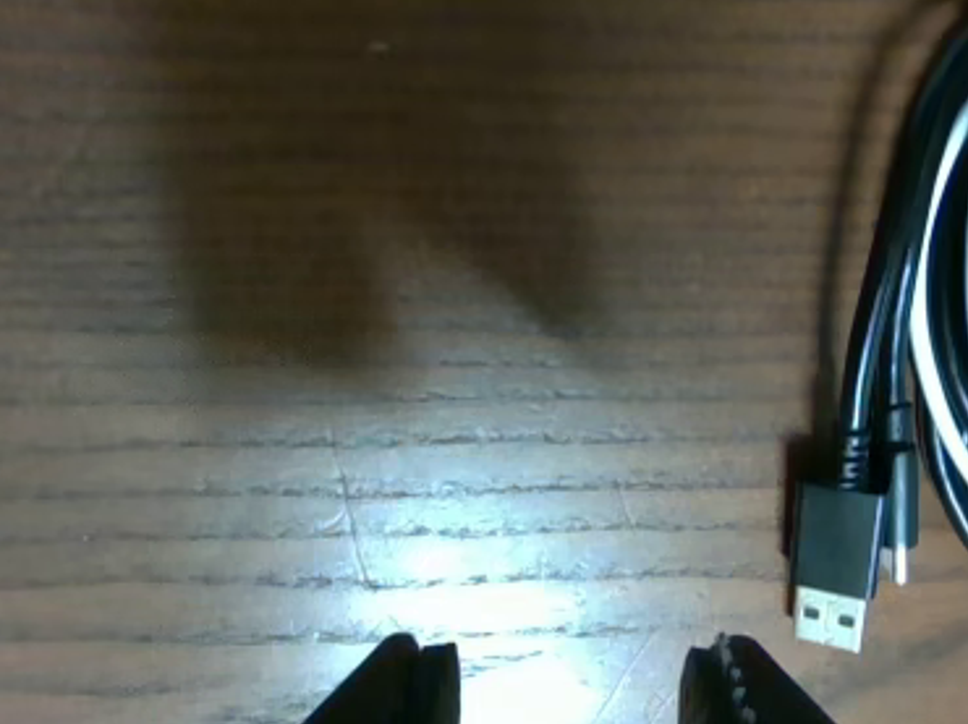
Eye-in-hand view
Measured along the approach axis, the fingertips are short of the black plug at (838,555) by 4.7 centimeters.
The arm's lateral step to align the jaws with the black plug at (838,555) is 4.7 centimeters to the right.
